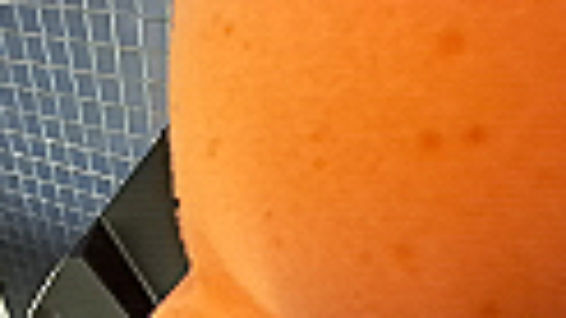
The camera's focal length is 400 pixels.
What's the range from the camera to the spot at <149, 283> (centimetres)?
Maybe 49.6cm.
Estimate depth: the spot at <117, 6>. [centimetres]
It's 63.6cm away.
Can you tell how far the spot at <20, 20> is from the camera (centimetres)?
It's about 71.9cm away.
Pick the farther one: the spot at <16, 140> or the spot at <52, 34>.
The spot at <16, 140>, it's more distant.
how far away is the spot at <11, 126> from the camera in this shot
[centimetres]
Its depth is about 84.6cm.
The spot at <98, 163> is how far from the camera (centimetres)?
Roughly 79.9cm from the viewpoint.
